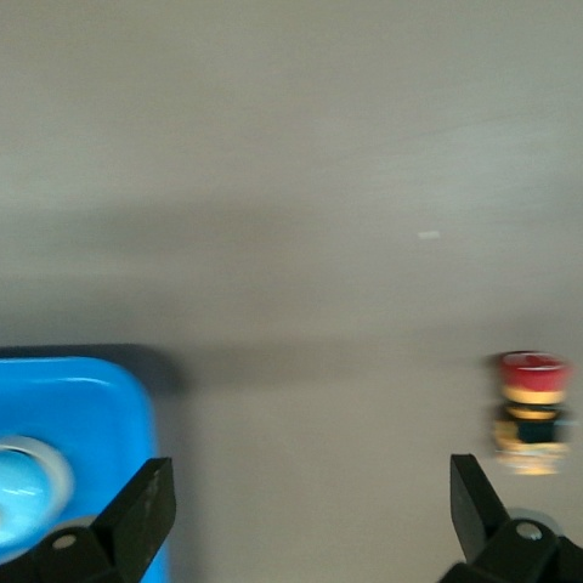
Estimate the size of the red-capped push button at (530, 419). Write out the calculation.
Physical size ≈ 8.2 cm
Endpoints: (530, 351), (530, 474)
Size in pixels = 474 − 351 = 123 px
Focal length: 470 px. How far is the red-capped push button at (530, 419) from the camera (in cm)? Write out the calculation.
Distance from the camera = focal length × physical size / size in pixels = 470 × 8.2 / 123 = 31.3 cm
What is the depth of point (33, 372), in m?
0.268
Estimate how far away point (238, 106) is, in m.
0.280
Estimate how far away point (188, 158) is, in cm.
28.4
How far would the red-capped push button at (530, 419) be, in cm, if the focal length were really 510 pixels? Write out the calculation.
Distance from the camera = focal length × physical size / size in pixels = 510 × 8.2 / 123 = 34.0 cm
